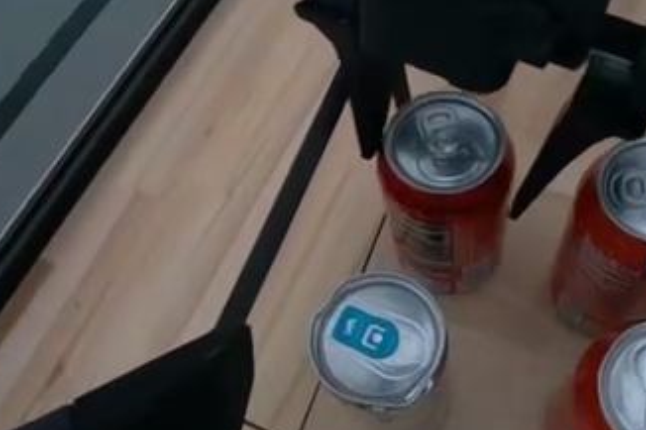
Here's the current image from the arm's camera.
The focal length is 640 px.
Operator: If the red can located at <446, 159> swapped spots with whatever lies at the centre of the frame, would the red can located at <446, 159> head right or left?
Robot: left
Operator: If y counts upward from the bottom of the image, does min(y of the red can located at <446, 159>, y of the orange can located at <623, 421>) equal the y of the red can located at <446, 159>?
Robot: no
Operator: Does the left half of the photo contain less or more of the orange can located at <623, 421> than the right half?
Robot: less
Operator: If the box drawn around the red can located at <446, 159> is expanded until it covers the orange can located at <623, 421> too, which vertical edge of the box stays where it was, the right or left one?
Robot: left
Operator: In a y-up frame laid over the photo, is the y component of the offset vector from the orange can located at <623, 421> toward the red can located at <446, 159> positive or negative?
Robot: positive
